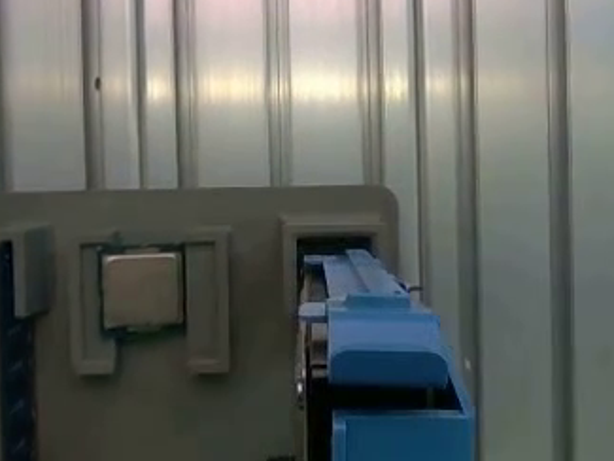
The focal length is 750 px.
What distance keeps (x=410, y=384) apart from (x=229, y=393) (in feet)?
0.696

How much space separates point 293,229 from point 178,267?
0.193ft

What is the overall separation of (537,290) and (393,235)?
0.068 meters

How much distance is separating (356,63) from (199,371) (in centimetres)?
14.5

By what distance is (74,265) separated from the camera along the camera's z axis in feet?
1.007

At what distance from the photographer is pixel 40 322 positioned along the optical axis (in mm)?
317

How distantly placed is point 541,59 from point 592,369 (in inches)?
5.35

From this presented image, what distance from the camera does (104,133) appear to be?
0.323 meters

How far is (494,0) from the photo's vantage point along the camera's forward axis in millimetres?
318

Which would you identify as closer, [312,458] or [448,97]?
[312,458]

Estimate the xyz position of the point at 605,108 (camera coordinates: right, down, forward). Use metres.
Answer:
(0.129, -0.053, 0.320)

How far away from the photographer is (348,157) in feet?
1.055

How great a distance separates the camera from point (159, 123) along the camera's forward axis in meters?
0.322

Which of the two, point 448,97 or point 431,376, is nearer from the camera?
point 431,376

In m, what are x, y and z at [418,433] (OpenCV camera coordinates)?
(0.016, 0.030, 0.111)

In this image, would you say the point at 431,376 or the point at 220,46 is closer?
the point at 431,376

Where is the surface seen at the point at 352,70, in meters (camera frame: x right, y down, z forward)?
(0.020, -0.069, 0.320)

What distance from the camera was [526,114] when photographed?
0.321 m

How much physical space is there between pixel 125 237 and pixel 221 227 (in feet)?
0.133

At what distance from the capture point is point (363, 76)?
0.322m

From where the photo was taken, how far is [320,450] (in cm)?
11.8
